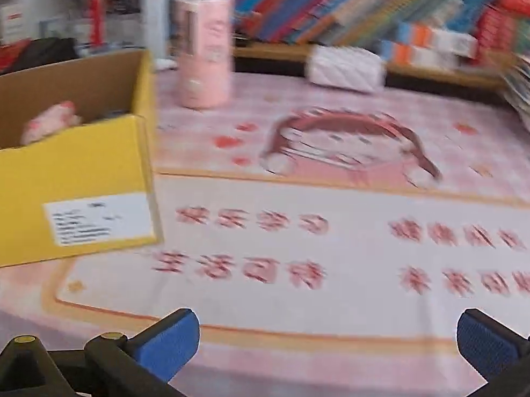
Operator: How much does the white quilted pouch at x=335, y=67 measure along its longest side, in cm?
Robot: Estimated 13.1 centimeters.
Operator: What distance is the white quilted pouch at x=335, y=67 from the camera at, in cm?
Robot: Looks like 63.0 centimeters.
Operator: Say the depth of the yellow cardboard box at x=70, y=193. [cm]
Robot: I'd say 26.1 centimeters.
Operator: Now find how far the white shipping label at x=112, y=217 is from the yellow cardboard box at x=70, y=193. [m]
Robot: ~0.041 meters
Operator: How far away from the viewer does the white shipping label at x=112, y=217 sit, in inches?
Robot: Looks like 11.3 inches.
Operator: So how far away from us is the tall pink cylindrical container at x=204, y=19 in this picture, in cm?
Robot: Close to 47.6 centimeters.
